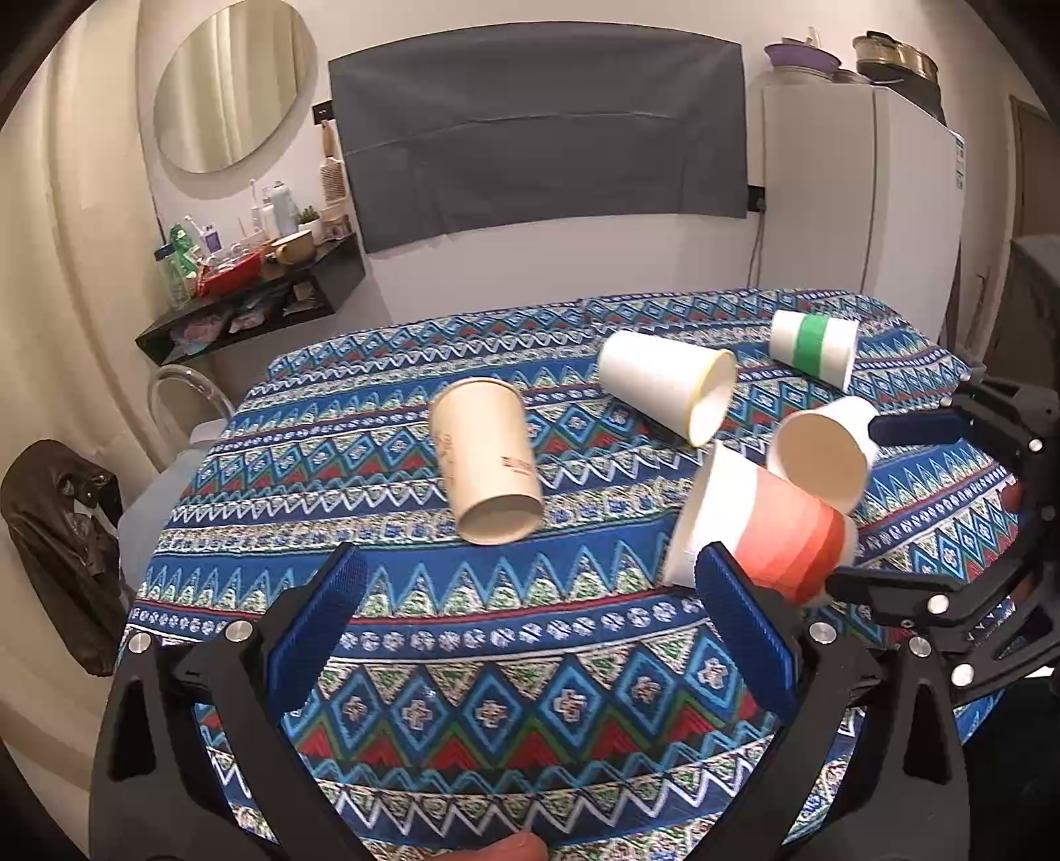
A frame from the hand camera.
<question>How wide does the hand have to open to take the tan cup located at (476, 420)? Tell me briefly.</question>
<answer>Maybe 5.4cm.</answer>
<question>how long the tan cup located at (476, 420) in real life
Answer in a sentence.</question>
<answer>I make the tan cup located at (476, 420) about 10.5cm.</answer>
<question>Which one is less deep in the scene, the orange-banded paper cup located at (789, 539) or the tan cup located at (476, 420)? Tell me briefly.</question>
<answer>Closer: the orange-banded paper cup</answer>
